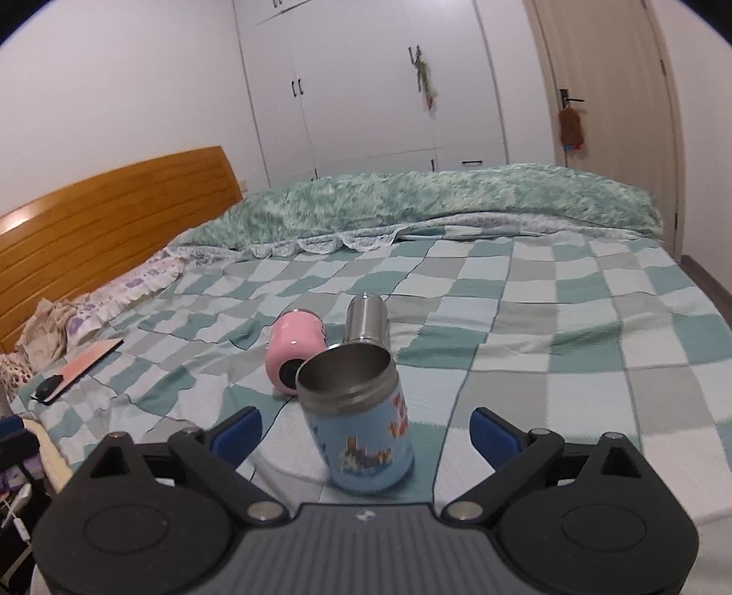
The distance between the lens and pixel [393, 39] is one hundred fifty centimetres.
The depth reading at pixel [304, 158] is two hundred sixteen centimetres.
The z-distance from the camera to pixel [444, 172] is ninety-seven centimetres.
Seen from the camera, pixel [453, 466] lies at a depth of twenty-eight centimetres.
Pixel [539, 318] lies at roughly forty-six centimetres from the camera.
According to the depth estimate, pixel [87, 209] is one hundred eight centimetres from the camera.
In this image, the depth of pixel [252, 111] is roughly two hundred nine centimetres.
